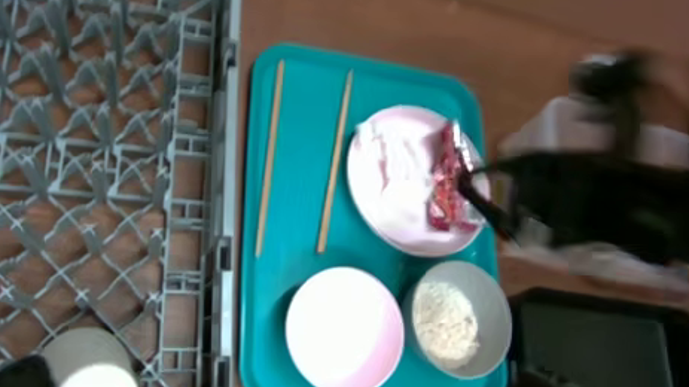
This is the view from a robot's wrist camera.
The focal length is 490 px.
### gripper has to go right for the round pale pink plate at (344, 316)?
yes

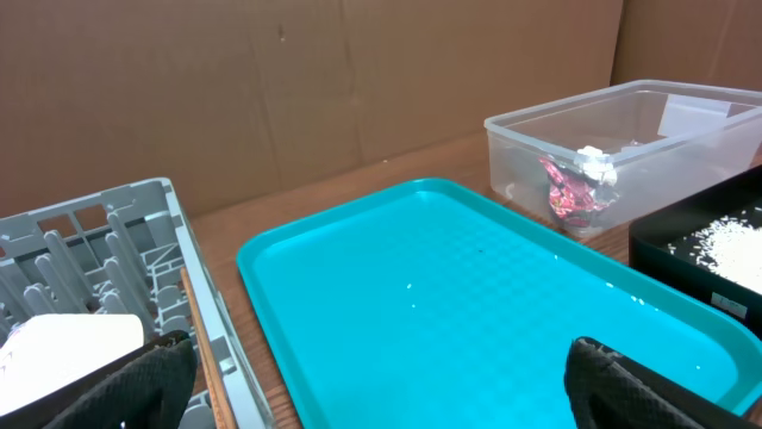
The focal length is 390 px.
### gripper has to go right for the teal plastic tray at (426, 298)?
yes

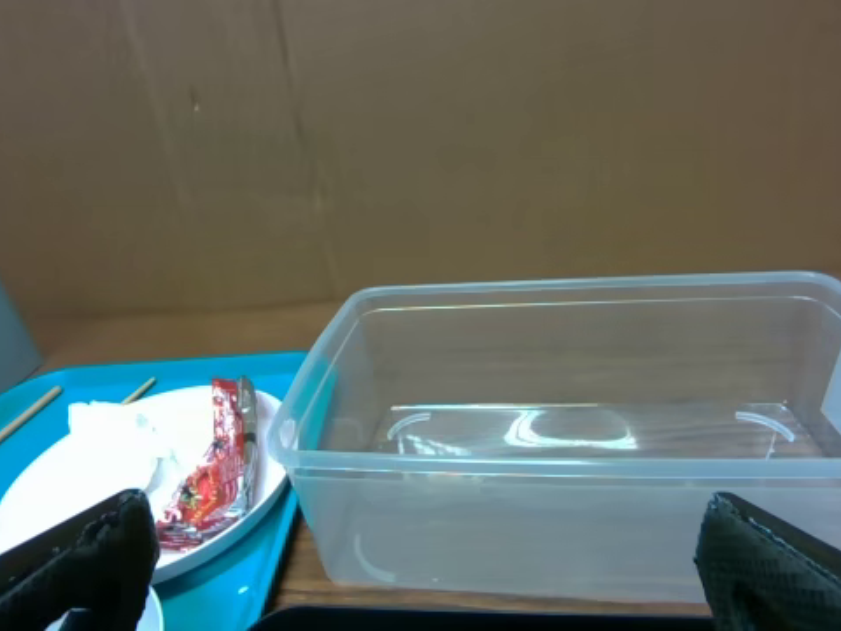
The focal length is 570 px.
### gripper has to go right for the red printed snack wrapper at (209, 505)?
no

